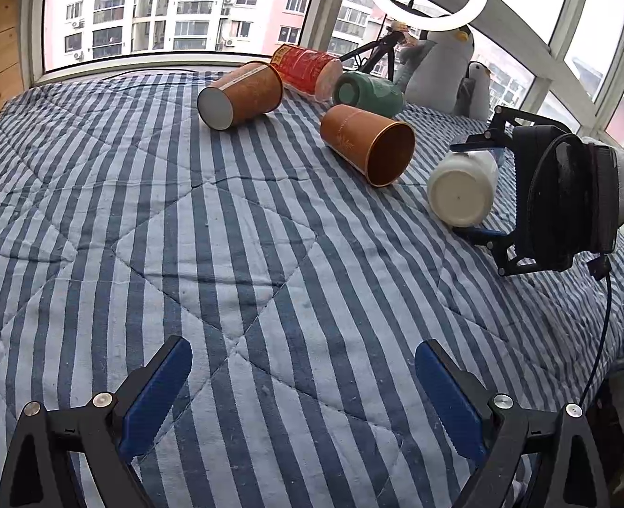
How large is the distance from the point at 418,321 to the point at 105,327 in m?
0.193

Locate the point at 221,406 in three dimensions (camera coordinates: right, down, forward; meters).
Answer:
(-0.043, 0.073, 0.120)

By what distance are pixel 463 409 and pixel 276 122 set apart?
0.348 meters

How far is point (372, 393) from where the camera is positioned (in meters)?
0.142

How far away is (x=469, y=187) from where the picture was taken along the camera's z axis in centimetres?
24.4

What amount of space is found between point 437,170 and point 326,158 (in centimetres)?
11.8

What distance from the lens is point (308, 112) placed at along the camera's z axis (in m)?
0.385

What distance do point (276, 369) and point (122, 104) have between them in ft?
1.294

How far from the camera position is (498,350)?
183 millimetres

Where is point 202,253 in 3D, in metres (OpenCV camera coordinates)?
(-0.070, 0.000, 0.176)

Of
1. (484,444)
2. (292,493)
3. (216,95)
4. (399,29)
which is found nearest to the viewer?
(484,444)

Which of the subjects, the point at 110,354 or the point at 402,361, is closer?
the point at 110,354

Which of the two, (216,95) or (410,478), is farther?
(216,95)

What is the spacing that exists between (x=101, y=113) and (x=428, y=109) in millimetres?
651

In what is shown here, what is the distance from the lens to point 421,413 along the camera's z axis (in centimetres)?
13.7

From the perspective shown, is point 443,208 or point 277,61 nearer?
point 443,208

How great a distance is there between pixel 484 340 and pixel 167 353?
21.0 cm

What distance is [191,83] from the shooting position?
378mm

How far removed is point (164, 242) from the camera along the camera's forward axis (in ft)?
0.569

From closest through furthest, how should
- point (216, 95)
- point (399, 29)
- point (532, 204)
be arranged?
point (532, 204), point (216, 95), point (399, 29)

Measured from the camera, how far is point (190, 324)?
0.469 ft

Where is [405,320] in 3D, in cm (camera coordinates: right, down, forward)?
(6.2, 4.4, 18.0)

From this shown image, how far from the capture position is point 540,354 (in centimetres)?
19.3
